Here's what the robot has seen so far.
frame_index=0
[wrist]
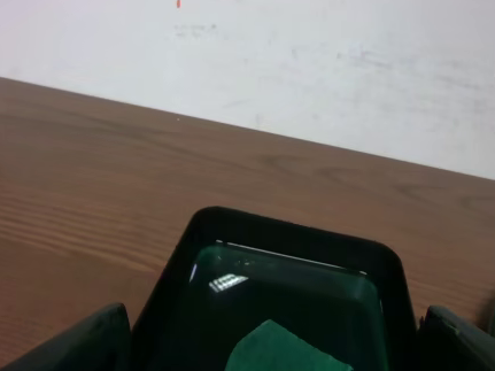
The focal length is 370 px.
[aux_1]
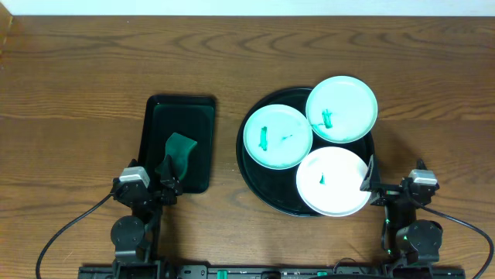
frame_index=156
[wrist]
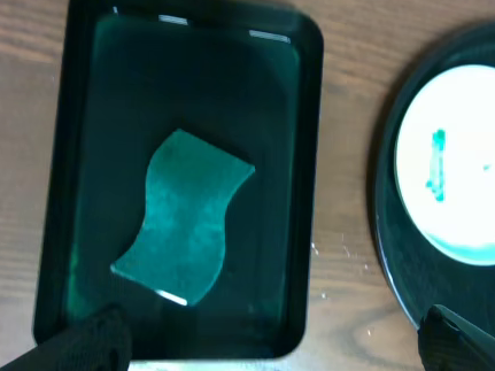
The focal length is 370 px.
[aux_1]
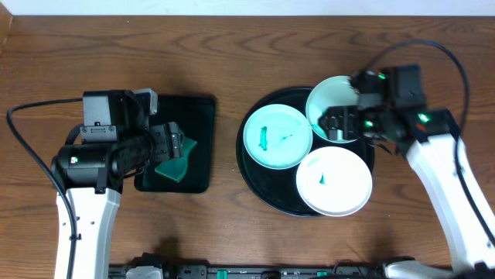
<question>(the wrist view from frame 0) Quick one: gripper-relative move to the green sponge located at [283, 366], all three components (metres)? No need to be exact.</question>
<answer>Right: 0.01 meters, down: 0.13 meters, forward: 0.09 meters</answer>
